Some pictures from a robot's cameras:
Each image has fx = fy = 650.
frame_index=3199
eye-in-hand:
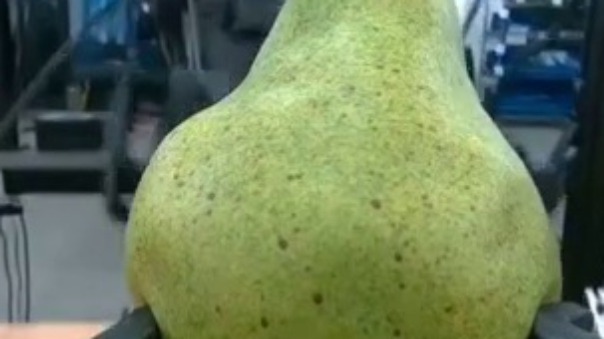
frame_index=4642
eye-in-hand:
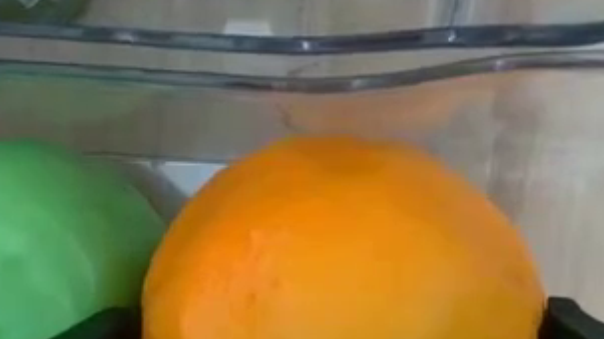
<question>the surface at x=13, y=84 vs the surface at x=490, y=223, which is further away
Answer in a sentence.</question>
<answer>The surface at x=13, y=84 is further away.</answer>
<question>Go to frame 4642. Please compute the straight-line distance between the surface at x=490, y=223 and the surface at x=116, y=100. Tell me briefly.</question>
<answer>Approximately 11.4 centimetres.</answer>
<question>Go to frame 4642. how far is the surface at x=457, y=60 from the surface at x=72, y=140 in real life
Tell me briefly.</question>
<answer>Close to 10.8 centimetres.</answer>
